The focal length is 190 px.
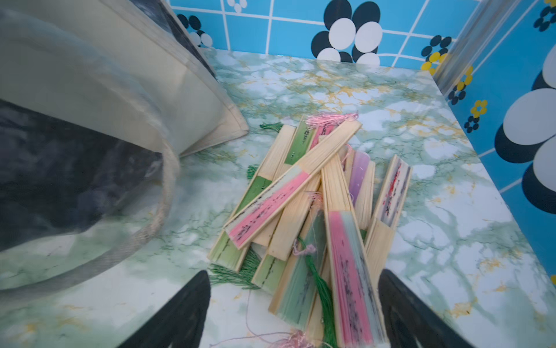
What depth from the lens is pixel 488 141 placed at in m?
0.345

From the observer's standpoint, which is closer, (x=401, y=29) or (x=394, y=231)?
(x=394, y=231)

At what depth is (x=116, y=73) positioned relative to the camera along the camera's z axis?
126mm

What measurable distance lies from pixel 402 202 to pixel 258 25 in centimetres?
42.7

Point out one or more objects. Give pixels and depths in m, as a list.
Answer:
- tassels (323, 289): 0.176 m
- folding fans (300, 211): 0.224 m

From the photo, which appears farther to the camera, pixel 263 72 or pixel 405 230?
pixel 263 72

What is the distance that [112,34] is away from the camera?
148mm

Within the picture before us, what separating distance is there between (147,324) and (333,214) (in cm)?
18.0

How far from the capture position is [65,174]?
0.501ft

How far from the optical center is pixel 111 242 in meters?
0.212

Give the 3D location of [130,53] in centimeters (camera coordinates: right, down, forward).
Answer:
(-12.9, -9.0, 15.9)

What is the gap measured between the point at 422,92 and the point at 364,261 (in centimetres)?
40.3

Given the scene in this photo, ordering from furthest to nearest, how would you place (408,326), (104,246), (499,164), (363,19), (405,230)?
1. (363,19)
2. (499,164)
3. (405,230)
4. (104,246)
5. (408,326)

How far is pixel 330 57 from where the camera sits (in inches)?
18.10

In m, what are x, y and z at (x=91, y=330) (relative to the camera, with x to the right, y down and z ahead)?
(-0.174, 0.132, 0.173)

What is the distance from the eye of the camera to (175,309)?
6.7 centimetres

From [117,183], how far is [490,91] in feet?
1.902

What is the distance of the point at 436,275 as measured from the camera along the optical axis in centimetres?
22.3
